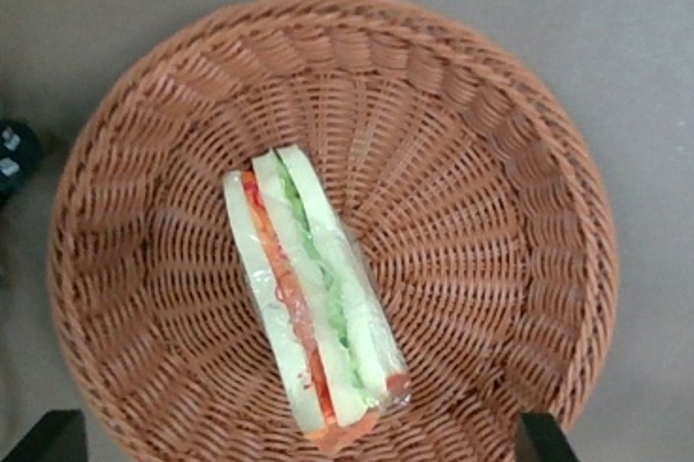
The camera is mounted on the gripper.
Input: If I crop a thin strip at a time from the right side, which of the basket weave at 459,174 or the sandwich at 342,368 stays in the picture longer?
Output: The sandwich.
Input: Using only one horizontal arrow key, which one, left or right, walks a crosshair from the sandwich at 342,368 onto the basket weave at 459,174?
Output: Right.
